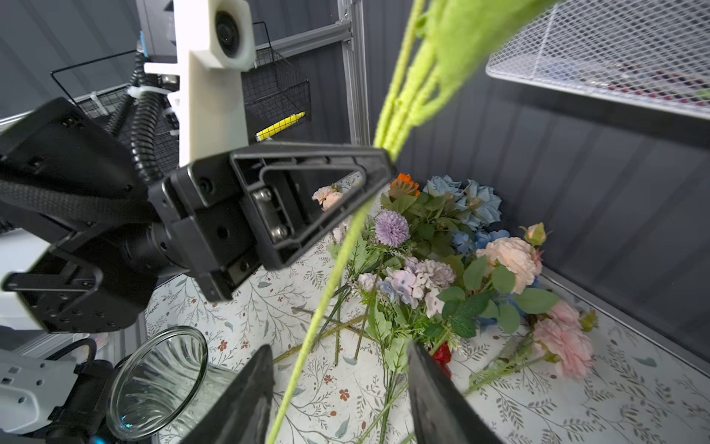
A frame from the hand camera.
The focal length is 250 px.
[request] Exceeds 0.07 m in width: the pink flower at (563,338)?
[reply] No
